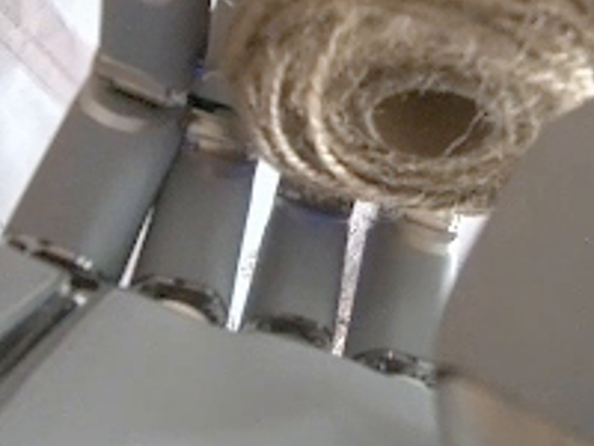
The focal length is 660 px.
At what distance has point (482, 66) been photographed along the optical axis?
0.253ft

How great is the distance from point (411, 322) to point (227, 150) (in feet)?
0.14

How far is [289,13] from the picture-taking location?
80mm

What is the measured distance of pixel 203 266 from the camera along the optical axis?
11.3 cm

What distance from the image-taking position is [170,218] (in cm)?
11.3

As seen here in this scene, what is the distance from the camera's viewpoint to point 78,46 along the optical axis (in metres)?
0.45

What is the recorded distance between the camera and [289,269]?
127 mm

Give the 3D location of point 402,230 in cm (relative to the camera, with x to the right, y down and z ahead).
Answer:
(2.1, 0.1, 12.5)

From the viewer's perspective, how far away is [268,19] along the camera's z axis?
8.2 cm

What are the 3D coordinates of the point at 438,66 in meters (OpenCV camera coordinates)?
(0.017, -0.018, 0.078)

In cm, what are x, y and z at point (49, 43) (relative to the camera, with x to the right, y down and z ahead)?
(-15.9, -10.9, 43.7)

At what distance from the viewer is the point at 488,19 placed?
0.07 metres

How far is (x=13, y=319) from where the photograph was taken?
2.91 inches
